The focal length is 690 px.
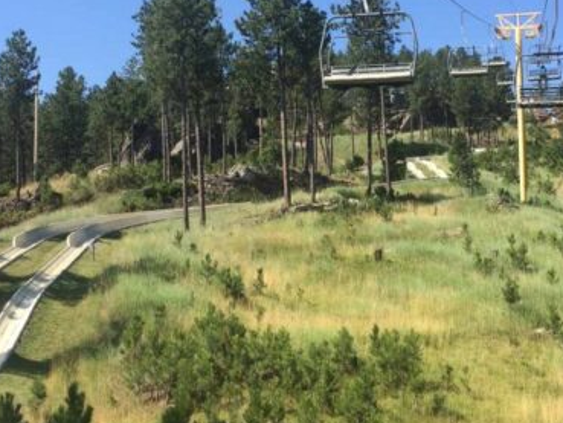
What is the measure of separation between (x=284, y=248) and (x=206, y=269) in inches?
277

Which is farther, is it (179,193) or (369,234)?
(179,193)

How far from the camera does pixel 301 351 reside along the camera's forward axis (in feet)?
52.9

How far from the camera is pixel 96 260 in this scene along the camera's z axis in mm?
30144

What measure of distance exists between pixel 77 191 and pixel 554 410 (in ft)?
167

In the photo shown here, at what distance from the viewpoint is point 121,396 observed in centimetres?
1564

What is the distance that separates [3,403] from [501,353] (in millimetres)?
12276

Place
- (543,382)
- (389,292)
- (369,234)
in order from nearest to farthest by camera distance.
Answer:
(543,382) < (389,292) < (369,234)

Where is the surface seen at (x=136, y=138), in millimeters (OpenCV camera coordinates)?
(-16373, -8402, 79643)

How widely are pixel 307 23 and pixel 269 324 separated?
29.1 metres

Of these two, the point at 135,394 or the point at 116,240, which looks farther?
the point at 116,240

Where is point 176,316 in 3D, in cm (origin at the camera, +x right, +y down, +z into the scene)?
(-317, 320, 2146)

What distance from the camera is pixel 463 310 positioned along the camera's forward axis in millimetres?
21832

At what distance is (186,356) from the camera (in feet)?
53.4

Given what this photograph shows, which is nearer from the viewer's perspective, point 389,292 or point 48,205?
point 389,292

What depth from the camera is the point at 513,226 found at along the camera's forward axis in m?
37.2

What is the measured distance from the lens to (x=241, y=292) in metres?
24.3

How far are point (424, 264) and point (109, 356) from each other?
48.4 ft

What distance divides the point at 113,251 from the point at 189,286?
7668 millimetres

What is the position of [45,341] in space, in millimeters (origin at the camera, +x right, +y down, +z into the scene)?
(-6650, 3649, 20172)

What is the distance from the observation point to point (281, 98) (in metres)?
45.2

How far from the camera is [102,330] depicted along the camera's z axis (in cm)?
2069

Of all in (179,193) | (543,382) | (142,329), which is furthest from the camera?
(179,193)
